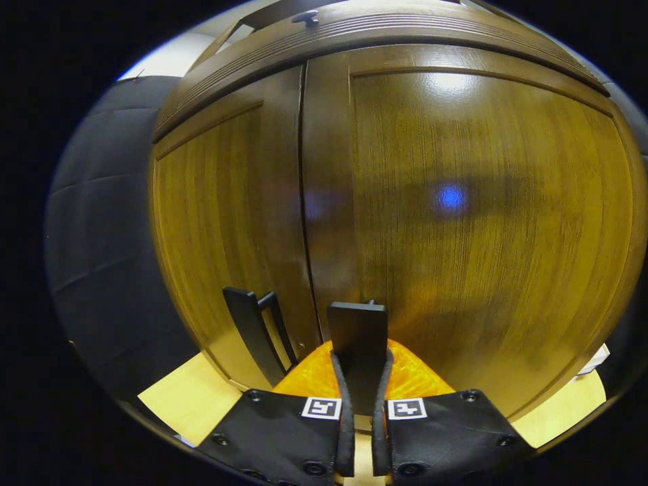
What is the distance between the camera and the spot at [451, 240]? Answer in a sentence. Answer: It's about 0.102 m away.
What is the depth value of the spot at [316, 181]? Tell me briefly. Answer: Somewhere near 0.124 m.
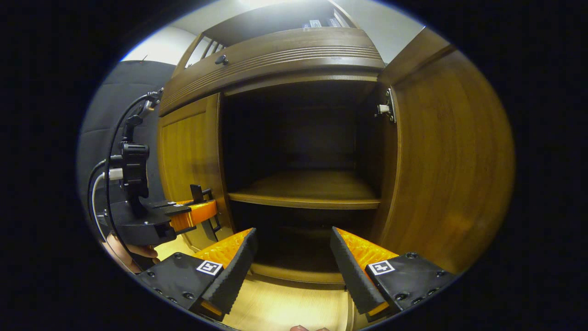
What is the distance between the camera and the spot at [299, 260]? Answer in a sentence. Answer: It's about 0.378 m away.
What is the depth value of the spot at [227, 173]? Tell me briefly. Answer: Somewhere near 0.252 m.
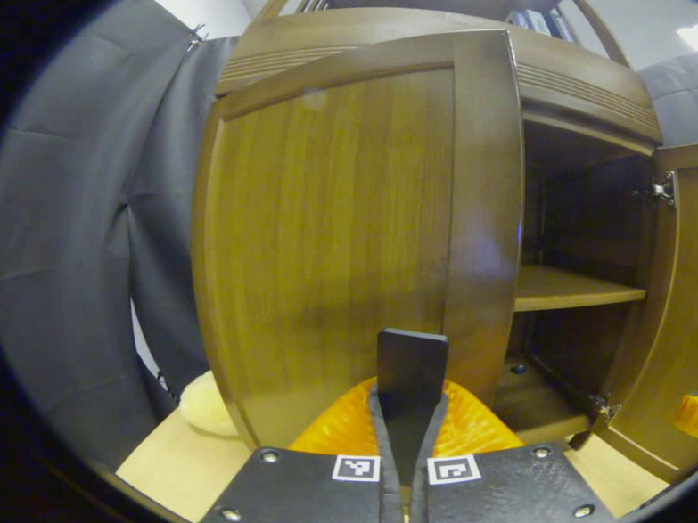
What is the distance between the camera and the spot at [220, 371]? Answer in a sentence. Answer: It's about 0.279 m away.
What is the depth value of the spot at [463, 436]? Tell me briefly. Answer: Somewhere near 0.080 m.
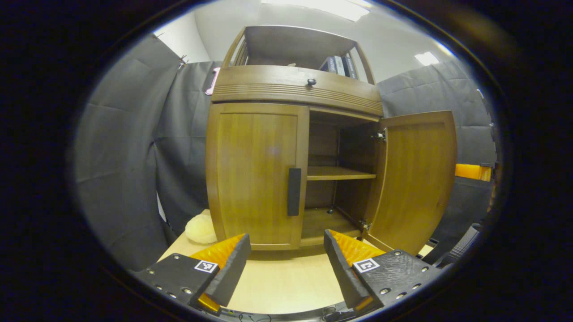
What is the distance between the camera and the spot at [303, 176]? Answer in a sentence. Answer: It's about 0.404 m away.
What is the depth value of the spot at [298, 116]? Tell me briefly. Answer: Somewhere near 0.384 m.
